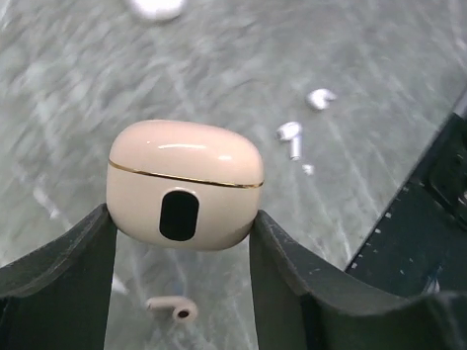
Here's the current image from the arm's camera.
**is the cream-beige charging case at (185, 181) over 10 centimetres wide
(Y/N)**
N

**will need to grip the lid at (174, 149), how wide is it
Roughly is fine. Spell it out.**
two centimetres

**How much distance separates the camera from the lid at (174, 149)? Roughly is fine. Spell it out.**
twelve centimetres

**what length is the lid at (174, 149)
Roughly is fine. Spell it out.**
five centimetres

